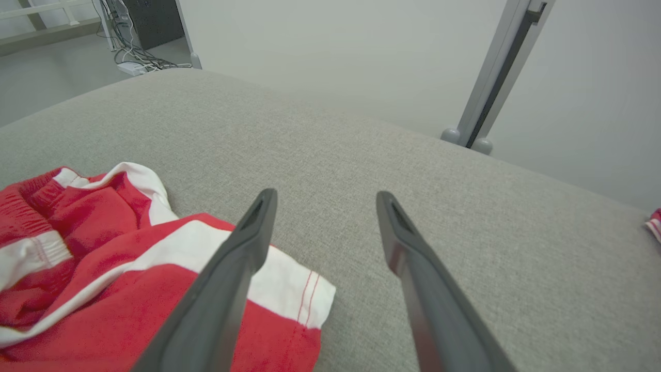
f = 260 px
> From the camera's point of view, is the spot at column 341, row 207 or the spot at column 174, row 342 farther away?
a) the spot at column 341, row 207 b) the spot at column 174, row 342
a) the spot at column 341, row 207
> Estimate the camera's range to the spot at column 386, row 48.
a) 90 cm b) 57 cm
b) 57 cm
> Is the spot at column 335, row 96 at a shallower depth than the spot at column 54, row 71?
a) Yes b) No
a) Yes
> camera to the spot at column 227, row 31 distance pls
a) 31 cm b) 82 cm c) 51 cm d) 133 cm
b) 82 cm
